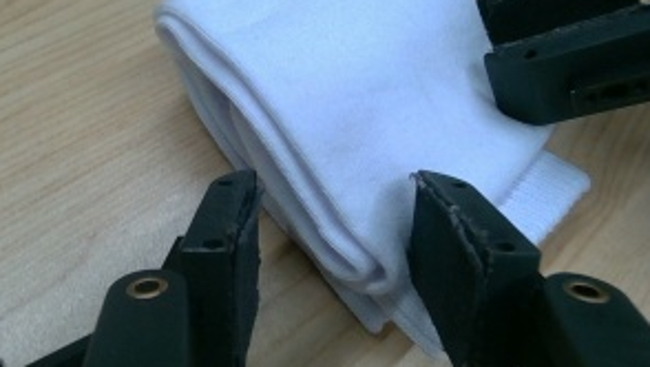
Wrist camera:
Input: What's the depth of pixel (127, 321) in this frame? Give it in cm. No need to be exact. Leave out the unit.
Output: 6
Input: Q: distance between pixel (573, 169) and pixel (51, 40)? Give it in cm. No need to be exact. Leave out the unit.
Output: 15
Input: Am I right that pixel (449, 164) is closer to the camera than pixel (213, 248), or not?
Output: no
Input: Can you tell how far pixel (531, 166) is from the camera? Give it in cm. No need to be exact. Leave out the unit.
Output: 12
